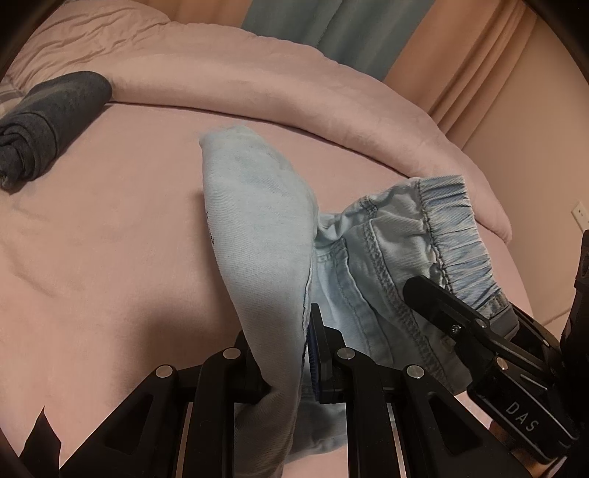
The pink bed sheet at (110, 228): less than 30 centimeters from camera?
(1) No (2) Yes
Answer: 2
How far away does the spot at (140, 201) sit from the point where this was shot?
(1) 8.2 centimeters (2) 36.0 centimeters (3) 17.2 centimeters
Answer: 3
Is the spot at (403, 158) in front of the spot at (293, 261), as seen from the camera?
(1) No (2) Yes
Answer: 1
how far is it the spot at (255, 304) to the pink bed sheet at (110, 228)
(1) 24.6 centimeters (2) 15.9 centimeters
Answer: 2
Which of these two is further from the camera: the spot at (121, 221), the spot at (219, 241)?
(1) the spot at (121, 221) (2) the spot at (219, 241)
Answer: 1
